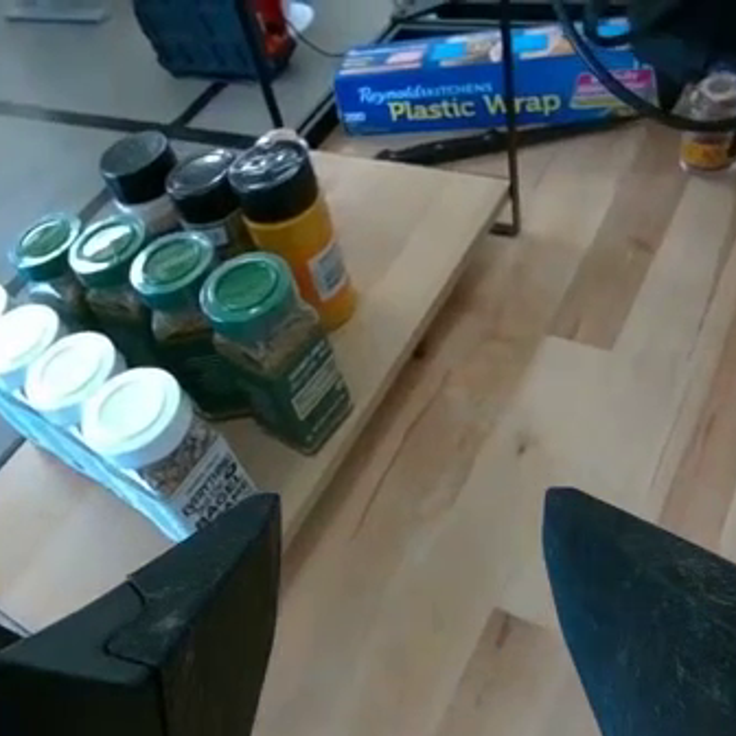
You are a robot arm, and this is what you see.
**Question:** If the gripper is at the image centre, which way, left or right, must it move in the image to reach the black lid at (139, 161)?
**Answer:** Left

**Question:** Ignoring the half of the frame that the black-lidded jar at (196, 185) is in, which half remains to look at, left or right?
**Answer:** Right

